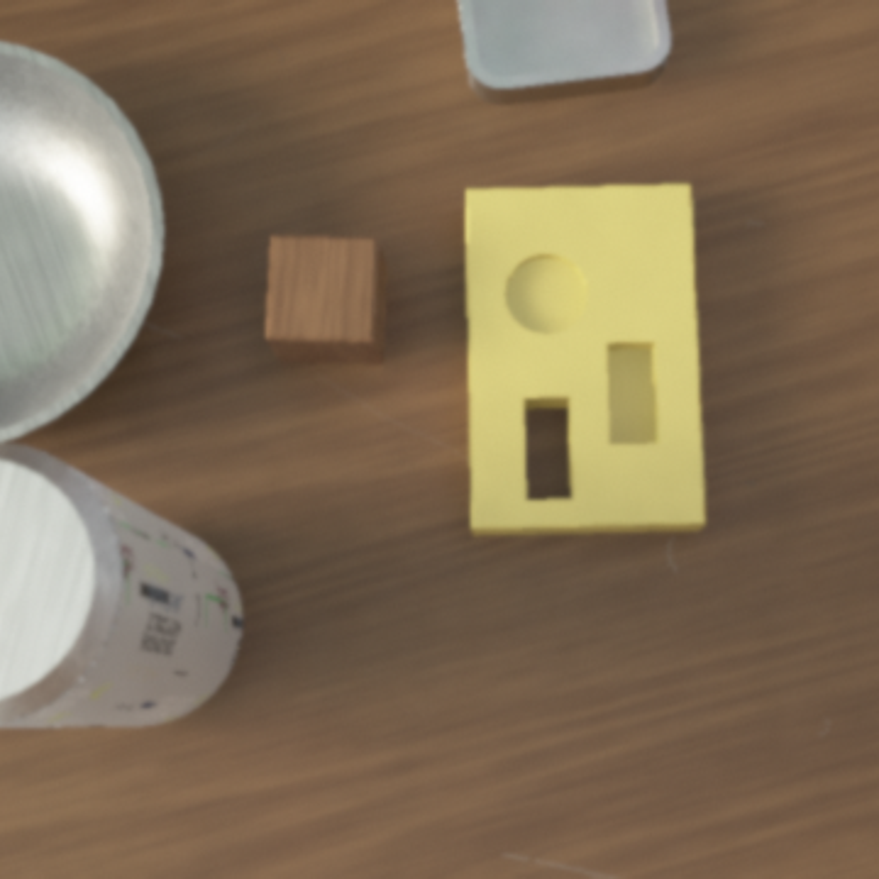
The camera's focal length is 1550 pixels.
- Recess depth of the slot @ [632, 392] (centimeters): 0.8
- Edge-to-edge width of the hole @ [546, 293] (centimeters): 2.2
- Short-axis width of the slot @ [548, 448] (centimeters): 1.2
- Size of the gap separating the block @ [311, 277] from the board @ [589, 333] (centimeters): 2.3
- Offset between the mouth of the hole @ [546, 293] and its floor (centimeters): 0.4
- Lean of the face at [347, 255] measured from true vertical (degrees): 90
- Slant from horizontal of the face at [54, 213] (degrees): 0
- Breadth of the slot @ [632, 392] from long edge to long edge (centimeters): 1.3
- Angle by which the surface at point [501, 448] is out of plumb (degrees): 90
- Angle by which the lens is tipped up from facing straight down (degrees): 11
